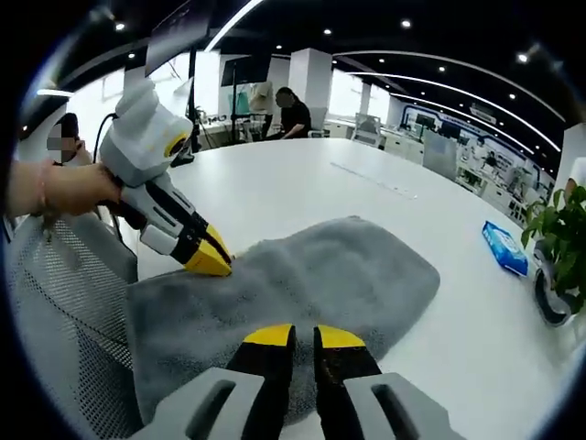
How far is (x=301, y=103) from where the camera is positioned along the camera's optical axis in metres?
1.957

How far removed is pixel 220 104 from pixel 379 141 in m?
3.123

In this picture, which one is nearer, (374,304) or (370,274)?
(374,304)

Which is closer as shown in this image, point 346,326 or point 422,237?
point 346,326

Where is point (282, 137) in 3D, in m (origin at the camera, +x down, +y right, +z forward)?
(-1.166, -0.213, 2.102)

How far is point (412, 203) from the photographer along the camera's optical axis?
411 mm

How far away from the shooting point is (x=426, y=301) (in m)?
0.184

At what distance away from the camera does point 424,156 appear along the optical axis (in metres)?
1.267

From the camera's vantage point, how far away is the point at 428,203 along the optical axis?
1.407 ft

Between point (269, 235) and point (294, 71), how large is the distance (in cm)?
476.9

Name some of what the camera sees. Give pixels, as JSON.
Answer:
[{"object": "mesh chair", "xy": [65, 302]}]

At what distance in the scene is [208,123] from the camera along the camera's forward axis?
7.035 feet

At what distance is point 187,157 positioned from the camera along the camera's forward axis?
0.556 meters

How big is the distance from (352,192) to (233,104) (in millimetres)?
1760

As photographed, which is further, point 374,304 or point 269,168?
point 269,168

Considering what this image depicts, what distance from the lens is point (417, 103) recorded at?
4.604 metres

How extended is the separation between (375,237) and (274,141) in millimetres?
815

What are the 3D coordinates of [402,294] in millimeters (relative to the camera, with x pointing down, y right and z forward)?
(67, 114, 188)
